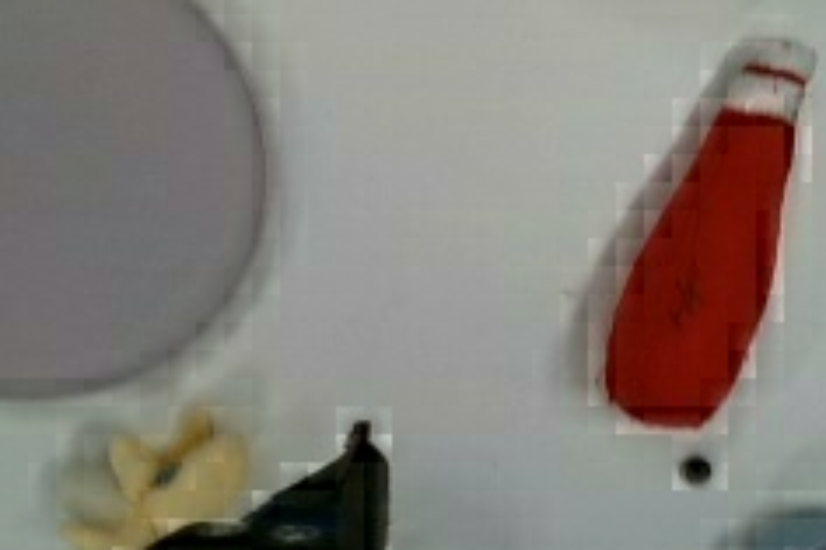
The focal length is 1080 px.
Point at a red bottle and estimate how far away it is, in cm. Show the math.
Position in the image: (691, 303)
Edge pixels: (645, 422), (796, 44)
Span in pixels = √((796 − 645)² + (422 − 44)²) = 407 px
Physical span ≈ 20.1 cm
Distance = focal length × physical span ÷ span in pixels = 1080 × 20.1 ÷ 407 = 53.3 cm
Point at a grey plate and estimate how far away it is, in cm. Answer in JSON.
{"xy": [22, 159], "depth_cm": 52.8}
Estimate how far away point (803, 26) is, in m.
0.537
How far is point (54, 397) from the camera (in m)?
0.536
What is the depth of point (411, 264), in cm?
53.9
